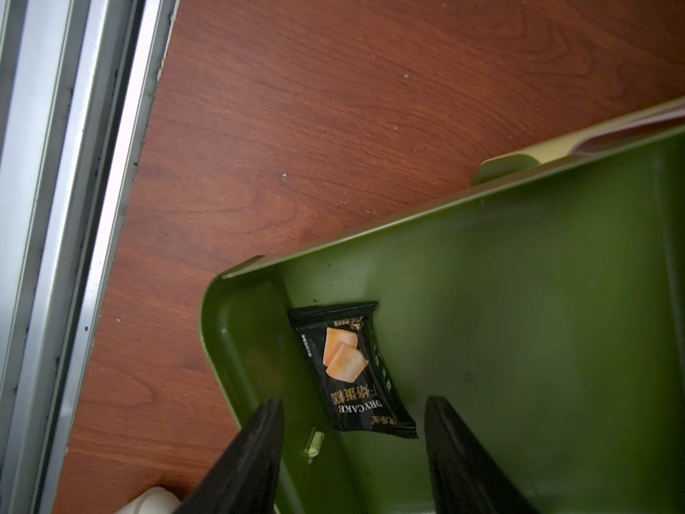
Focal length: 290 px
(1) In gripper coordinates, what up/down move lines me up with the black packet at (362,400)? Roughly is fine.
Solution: 0.06 m down.
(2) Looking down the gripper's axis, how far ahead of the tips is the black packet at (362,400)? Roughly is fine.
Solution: Approximately 0.05 m.
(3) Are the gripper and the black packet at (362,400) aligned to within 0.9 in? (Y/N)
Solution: N.
